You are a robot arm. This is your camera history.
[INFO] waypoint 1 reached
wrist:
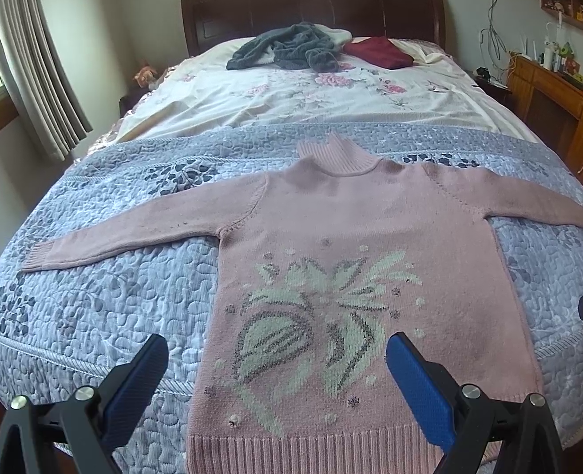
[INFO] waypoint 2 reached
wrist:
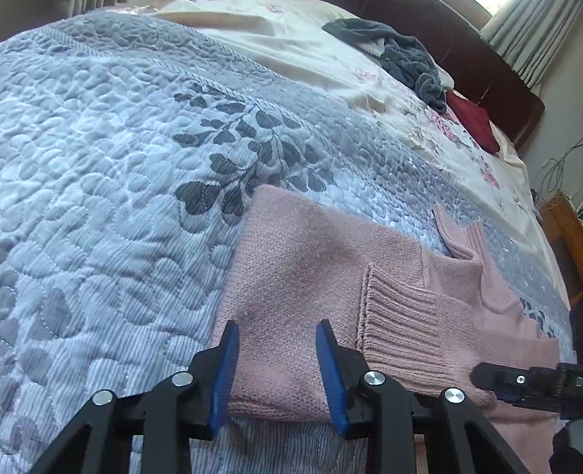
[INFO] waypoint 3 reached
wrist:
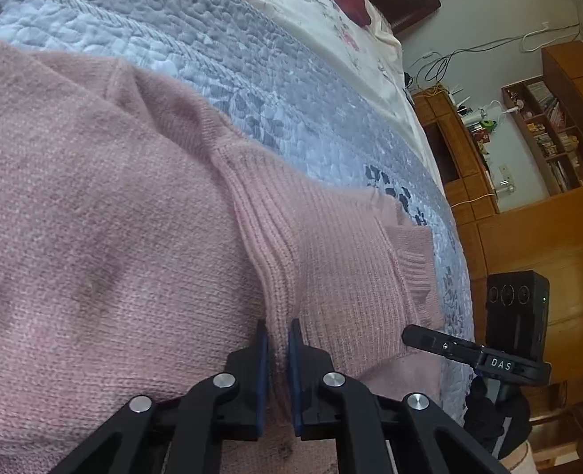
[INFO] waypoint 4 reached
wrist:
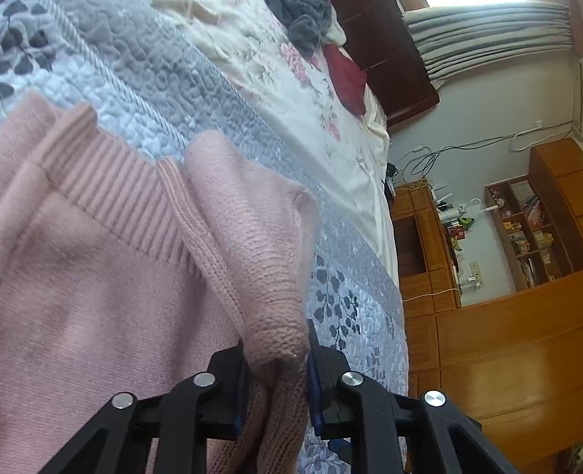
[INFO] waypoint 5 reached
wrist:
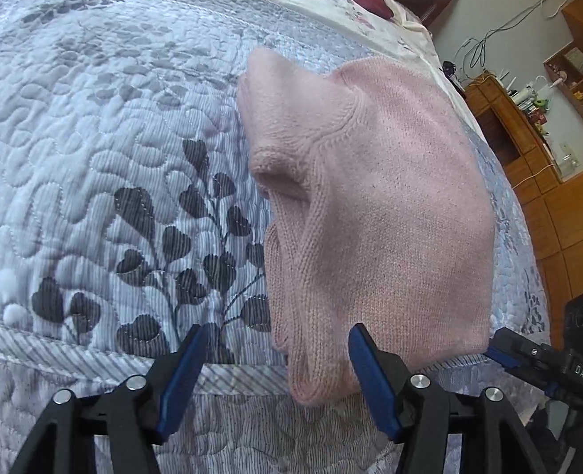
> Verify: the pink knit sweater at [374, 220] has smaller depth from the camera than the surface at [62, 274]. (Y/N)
N.
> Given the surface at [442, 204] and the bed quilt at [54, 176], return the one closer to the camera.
bed quilt at [54, 176]
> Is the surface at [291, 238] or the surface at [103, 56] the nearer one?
surface at [291, 238]
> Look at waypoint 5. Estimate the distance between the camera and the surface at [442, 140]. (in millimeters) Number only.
202
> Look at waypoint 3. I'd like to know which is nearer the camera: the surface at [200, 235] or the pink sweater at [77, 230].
pink sweater at [77, 230]
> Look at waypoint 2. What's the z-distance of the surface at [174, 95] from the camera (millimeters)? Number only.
223
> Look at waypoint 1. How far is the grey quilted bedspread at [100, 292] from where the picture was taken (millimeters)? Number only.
332
